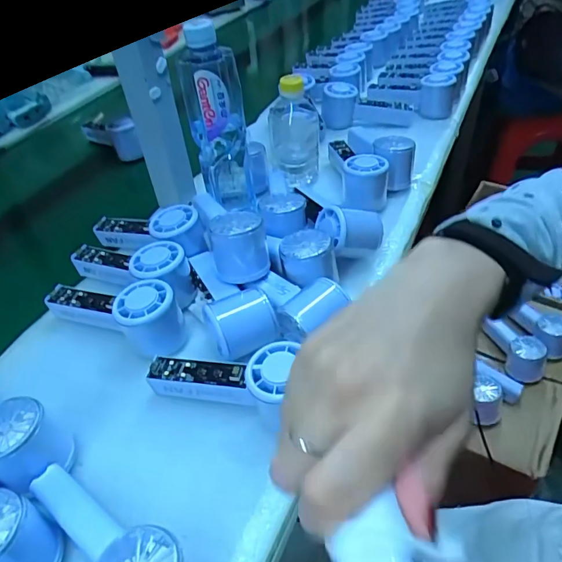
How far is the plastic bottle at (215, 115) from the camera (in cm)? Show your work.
Edges: (196, 18), (235, 210)
Actual size ~ 23.2 cm
Apparent size = sqrt((235 - 196)**2 + (210 - 18)**2) = 196 px
Focal length ~ 460 px
Depth = focal length * actual size / apparent size = 460 * 23.2 / 196 = 54.4 cm
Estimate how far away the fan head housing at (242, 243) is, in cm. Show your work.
Edges: (238, 210), (238, 285)
Actual size ~ 7.6 cm
Apparent size = 285 - 210 = 75 px
Depth = focal length * actual size / apparent size = 460 * 7.6 / 75 = 46.6 cm
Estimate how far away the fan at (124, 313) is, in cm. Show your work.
Edges: (49, 310), (177, 303)
Actual size ~ 13.1 cm
Apparent size = sqrt((177 - 49)**2 + (310 - 303)**2) = 128 px
Depth = focal length * actual size / apparent size = 460 * 13.1 / 128 = 47.1 cm
